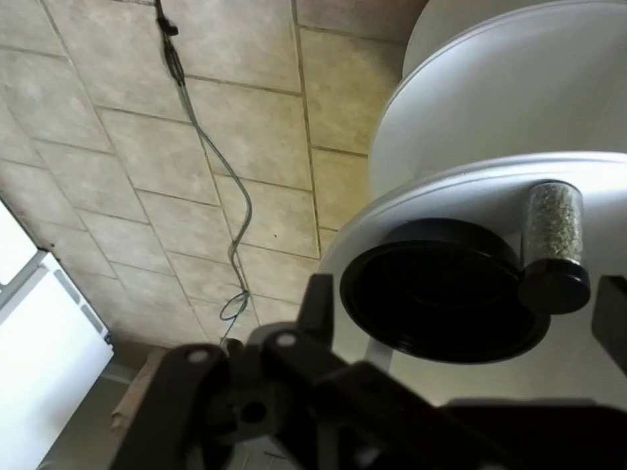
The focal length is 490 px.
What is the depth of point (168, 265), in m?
1.91
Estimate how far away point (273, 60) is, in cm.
107.1
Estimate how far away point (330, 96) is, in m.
1.11
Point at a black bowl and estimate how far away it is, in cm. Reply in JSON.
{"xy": [442, 299], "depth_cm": 49.2}
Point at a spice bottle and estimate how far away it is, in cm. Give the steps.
Position in the image: (554, 228)
Edge pixels: (521, 248), (582, 248)
Apparent size = 582 - 521 = 61 px
Real size ~ 3.8 cm
Distance from the camera = focal length * real size / apparent size = 490 * 3.8 / 61 = 30.5 cm
